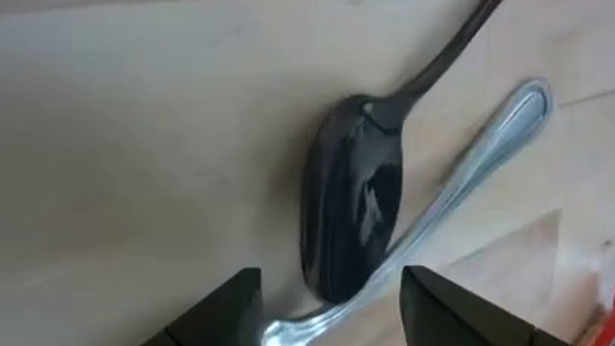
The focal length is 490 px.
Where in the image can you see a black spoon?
(354, 214)

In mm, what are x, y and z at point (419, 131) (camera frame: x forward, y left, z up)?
(142, -32, 12)

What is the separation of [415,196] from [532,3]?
74 mm

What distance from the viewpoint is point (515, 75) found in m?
0.165

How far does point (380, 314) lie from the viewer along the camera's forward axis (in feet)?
0.492

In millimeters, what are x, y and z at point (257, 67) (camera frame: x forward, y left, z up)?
(108, 11, 23)

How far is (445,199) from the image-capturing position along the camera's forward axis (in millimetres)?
155

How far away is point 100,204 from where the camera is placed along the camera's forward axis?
93 mm

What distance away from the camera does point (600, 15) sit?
0.190 m

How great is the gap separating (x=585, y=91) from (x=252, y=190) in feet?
0.494

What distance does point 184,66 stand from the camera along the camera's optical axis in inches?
3.85

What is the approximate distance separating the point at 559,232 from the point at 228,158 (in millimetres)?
162

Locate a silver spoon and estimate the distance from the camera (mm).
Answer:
(459, 175), 155 mm

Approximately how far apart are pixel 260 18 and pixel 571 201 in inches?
6.50

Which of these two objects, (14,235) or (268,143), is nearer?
(14,235)

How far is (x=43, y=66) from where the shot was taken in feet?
0.273

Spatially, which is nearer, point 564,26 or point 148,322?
point 148,322

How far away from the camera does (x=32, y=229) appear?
87 mm
